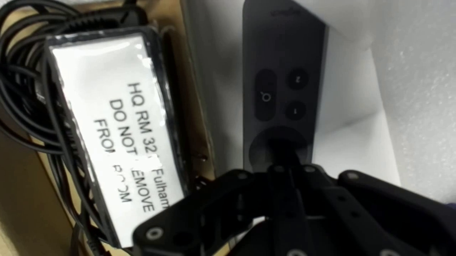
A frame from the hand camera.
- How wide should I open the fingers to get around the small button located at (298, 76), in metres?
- approximately 0.012 m
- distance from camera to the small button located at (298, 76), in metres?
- approximately 0.152 m
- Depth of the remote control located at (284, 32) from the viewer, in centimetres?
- approximately 14.4 cm
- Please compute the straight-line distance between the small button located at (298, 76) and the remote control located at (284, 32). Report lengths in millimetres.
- approximately 26 mm
